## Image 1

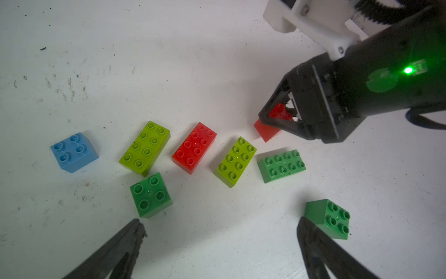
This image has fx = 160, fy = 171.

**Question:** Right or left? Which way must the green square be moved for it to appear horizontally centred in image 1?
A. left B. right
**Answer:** B

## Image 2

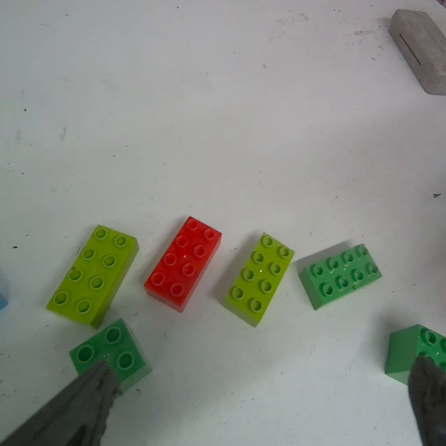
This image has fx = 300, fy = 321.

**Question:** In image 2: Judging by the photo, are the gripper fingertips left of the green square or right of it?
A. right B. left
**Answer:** B

